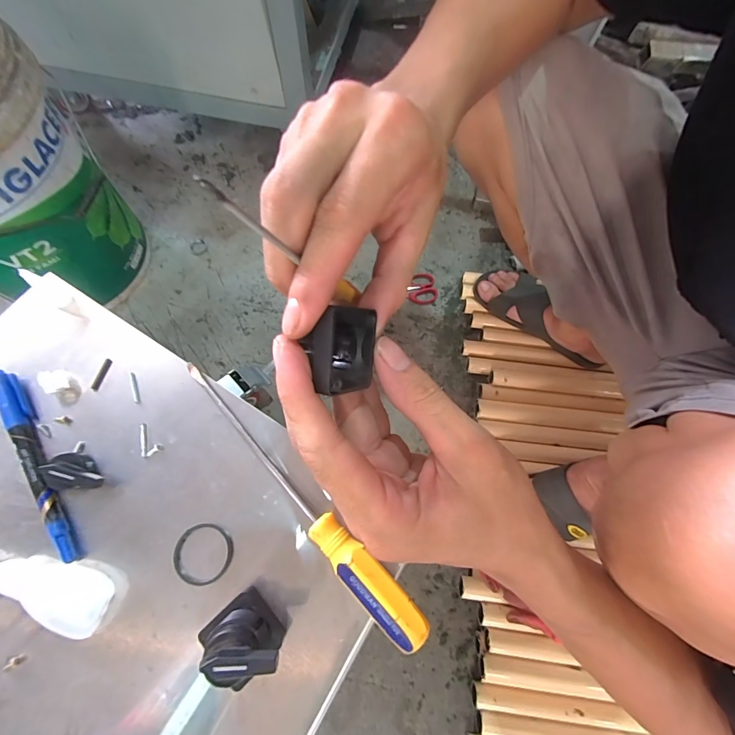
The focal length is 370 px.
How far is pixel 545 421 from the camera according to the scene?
1.928ft

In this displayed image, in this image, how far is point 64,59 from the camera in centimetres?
65.6

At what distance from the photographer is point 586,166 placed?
30.5cm

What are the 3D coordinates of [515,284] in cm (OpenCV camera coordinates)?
(26.4, -14.8, 65.6)

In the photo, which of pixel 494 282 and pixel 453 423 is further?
pixel 494 282

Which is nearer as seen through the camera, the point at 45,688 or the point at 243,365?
the point at 45,688

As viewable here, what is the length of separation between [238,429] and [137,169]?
83.7cm

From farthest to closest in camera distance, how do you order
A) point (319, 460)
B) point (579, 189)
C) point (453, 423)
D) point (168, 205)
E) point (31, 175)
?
point (168, 205) > point (31, 175) > point (579, 189) > point (453, 423) > point (319, 460)

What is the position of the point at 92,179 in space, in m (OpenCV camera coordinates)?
(-0.405, -0.276, 0.541)

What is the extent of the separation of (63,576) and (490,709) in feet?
1.745

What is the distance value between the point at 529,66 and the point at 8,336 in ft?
1.421

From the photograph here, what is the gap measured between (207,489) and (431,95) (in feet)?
0.888

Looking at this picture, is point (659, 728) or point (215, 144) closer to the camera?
point (659, 728)

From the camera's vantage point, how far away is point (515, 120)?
0.300 meters

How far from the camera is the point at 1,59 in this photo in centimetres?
40.1

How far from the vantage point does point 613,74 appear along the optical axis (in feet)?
0.977

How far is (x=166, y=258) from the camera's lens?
72.4 centimetres

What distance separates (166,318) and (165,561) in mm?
559

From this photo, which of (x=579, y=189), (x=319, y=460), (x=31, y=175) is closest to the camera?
(x=319, y=460)

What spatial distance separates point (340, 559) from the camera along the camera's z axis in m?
0.212

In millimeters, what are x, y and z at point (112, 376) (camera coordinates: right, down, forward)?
(-182, 7, 263)

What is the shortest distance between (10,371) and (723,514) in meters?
0.407

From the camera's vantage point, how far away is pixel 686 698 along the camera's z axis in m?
0.213
